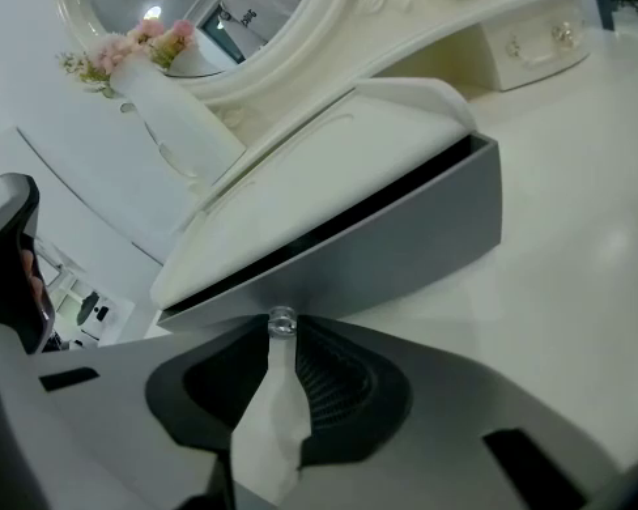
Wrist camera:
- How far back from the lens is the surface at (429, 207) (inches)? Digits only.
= 3.2
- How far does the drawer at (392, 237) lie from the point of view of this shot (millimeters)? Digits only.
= 93
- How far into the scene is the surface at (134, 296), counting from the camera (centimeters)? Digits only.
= 72.7
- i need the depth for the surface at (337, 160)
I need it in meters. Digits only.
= 0.095
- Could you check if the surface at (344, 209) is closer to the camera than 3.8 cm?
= No.
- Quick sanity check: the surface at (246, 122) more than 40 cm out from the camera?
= No.
